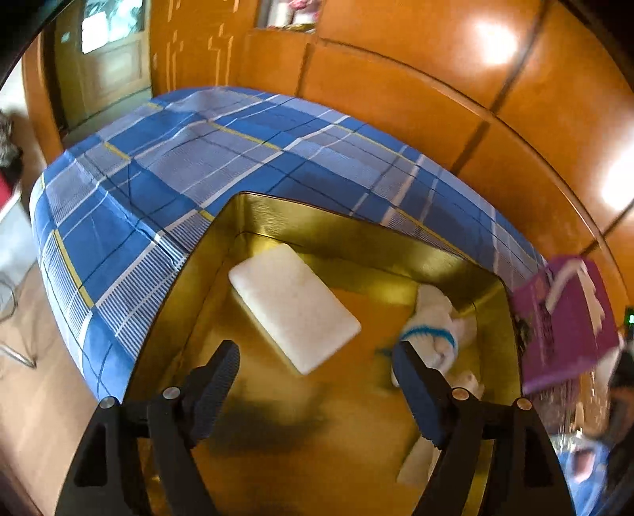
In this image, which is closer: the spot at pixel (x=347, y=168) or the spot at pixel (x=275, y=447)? the spot at pixel (x=275, y=447)
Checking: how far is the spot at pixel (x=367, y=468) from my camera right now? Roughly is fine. 14 cm
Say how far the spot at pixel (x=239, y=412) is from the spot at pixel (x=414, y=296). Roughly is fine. 19 cm
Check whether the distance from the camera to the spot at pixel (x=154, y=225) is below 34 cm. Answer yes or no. yes
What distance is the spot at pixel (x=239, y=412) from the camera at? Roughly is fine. 15 cm
